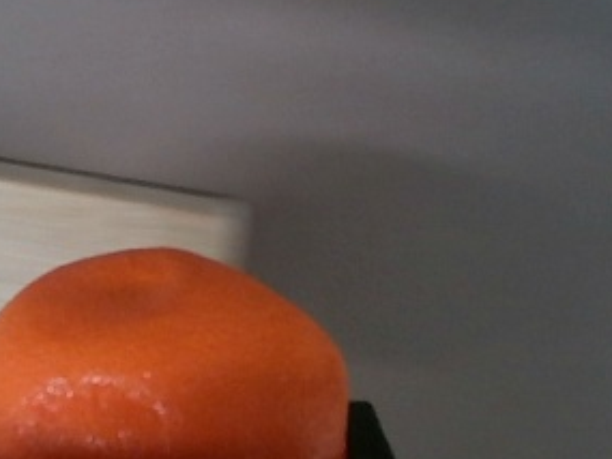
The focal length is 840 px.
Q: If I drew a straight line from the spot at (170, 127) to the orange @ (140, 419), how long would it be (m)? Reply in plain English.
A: The direct distance between the spot at (170, 127) and the orange @ (140, 419) works out to 0.151 m.
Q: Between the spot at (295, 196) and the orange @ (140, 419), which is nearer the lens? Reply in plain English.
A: In this photo, of the orange @ (140, 419) and the spot at (295, 196), the one closer to the camera is the orange @ (140, 419).
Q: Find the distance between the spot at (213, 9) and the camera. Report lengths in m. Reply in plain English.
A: The camera is separated from the spot at (213, 9) by 0.245 m.
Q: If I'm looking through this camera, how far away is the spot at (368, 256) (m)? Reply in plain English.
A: The camera sees the spot at (368, 256) at a depth of 0.285 m.
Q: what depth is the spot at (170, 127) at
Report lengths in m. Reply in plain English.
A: In camera coordinates, the spot at (170, 127) has a depth of 0.260 m.
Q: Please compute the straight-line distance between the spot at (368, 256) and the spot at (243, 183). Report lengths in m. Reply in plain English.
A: The vector from the spot at (368, 256) to the spot at (243, 183) has a length of 0.049 m.
